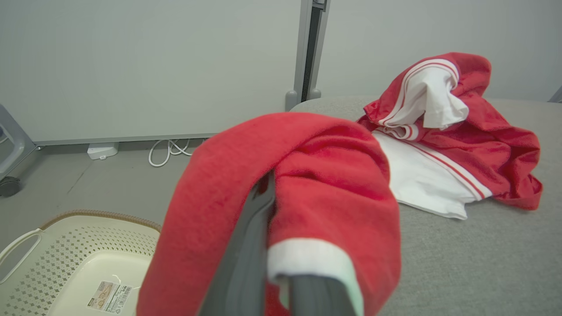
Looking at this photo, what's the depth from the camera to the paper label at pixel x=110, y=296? 45.2 cm.
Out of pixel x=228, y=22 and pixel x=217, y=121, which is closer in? Pixel x=228, y=22.
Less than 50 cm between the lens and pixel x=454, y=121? Yes.
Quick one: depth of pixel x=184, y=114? 72.4 cm.
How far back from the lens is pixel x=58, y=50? 54.8 cm.
